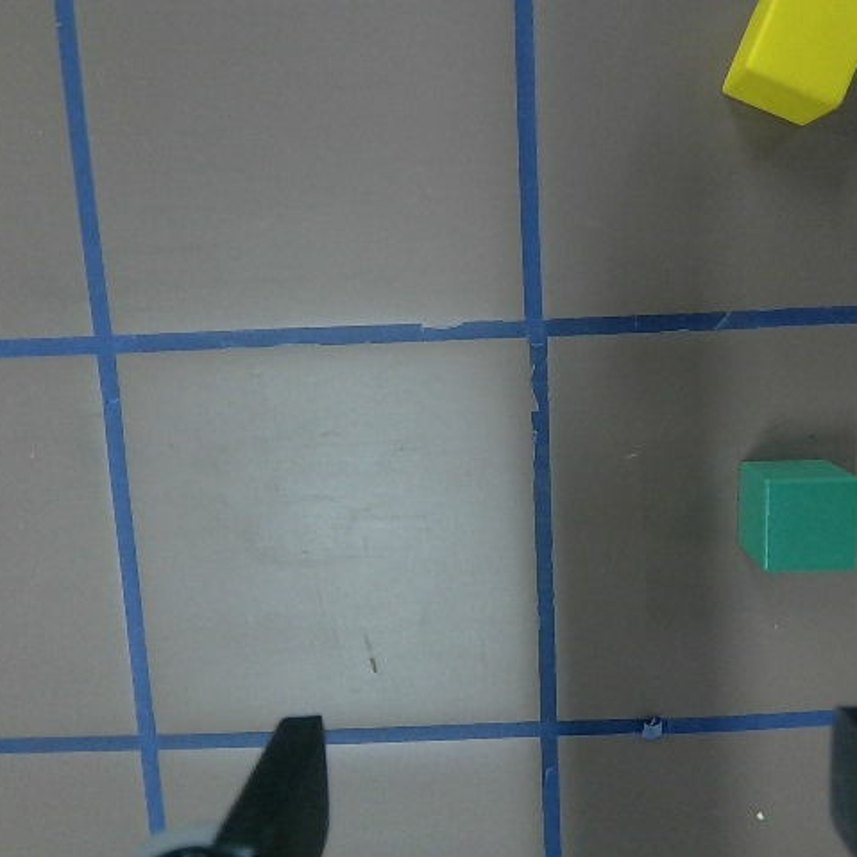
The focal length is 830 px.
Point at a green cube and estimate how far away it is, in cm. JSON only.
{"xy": [798, 509], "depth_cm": 42.4}
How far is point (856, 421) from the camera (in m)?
0.467
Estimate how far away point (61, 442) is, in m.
0.468
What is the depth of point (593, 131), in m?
0.441
